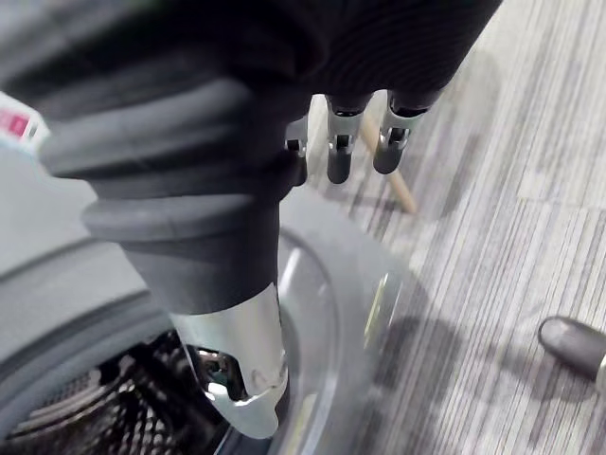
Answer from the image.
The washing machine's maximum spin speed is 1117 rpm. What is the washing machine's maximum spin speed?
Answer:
The washing machine's maximum spin speed is 1117 rpm.
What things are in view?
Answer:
Robot hand, washing machine, pale wooden stick, striped floor
closest to cam between the pale wooden leg seen at <393, 185> and the washer seen at <322, 314>?
Answer:
The washer
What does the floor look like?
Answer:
Grey with streaky, wood-like stripes
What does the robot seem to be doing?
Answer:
Reaching toward a washing machine's opening
Kindly provide the distance between the pale wooden leg seen at <393, 185> and the surface at <494, 398>. Use m.
Answer:
0.443 m
